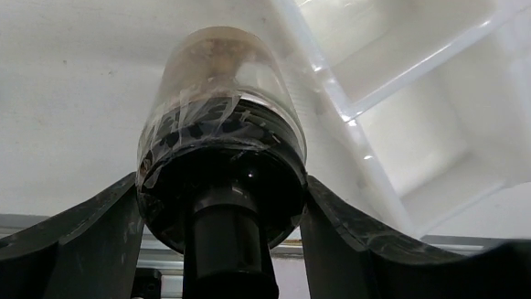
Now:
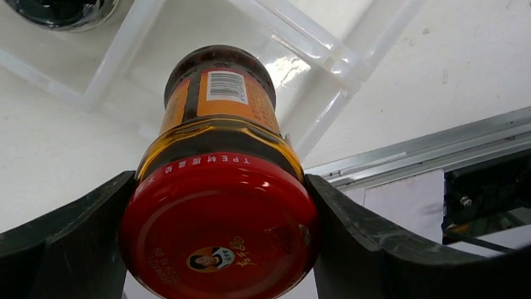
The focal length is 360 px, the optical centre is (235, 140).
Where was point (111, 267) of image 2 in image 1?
on the gripper
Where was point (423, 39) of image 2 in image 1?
out of view
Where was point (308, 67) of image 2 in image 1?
[465, 145]
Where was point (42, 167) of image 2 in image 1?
hidden
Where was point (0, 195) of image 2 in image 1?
[122, 157]
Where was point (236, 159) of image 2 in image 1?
moved
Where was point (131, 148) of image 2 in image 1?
hidden
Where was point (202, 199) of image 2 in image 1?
moved
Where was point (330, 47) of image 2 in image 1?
out of view
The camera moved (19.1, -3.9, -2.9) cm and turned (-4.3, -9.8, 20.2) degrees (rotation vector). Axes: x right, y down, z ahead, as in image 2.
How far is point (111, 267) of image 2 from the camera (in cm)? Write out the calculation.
Same point in image 1: it moves with the camera, so can't triangulate
Estimated depth ≈ 11.5 cm
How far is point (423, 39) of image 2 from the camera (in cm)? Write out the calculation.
Same point in image 1: out of view, so can't triangulate
Estimated depth ≈ 32.8 cm
